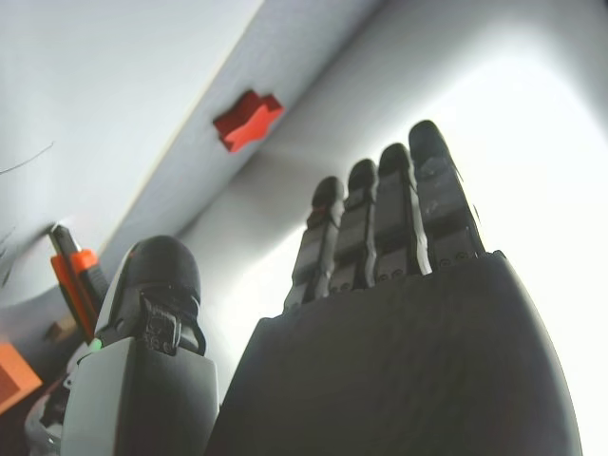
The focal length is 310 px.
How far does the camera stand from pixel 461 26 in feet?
0.83

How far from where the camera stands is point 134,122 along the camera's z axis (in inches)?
6.62

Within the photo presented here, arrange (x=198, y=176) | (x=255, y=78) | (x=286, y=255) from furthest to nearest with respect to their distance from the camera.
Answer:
(x=286, y=255) → (x=198, y=176) → (x=255, y=78)

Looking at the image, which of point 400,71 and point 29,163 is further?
point 400,71

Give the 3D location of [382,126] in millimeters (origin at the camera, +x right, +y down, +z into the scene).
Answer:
(55, -112, 303)

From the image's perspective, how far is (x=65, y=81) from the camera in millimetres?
118

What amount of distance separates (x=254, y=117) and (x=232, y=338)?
375mm

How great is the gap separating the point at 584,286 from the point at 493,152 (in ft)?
0.54

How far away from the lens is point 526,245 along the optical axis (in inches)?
12.28

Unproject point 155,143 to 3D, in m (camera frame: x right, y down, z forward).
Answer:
(-0.109, -0.064, 0.201)

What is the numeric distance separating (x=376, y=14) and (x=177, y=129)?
197 mm

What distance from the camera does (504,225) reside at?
31.1 cm

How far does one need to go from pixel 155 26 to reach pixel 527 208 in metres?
0.32

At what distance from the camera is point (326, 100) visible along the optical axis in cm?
31.3

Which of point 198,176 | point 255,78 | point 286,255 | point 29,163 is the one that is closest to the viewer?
point 29,163

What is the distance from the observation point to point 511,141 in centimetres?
27.8

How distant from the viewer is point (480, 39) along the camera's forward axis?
25.3cm

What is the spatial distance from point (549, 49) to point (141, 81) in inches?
11.53

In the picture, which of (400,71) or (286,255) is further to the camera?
(286,255)

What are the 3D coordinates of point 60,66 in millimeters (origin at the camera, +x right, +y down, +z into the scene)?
(-97, -64, 111)

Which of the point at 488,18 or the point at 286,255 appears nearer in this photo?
the point at 488,18

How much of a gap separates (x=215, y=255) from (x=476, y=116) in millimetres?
361

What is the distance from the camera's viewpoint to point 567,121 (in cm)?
26.1
